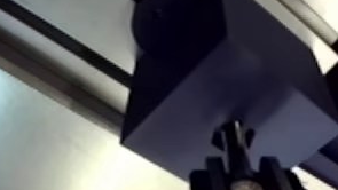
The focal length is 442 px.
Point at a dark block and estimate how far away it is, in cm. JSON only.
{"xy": [219, 61], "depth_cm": 17.2}
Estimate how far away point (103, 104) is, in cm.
27.7
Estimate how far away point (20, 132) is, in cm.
27.9
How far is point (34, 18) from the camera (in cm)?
24.4
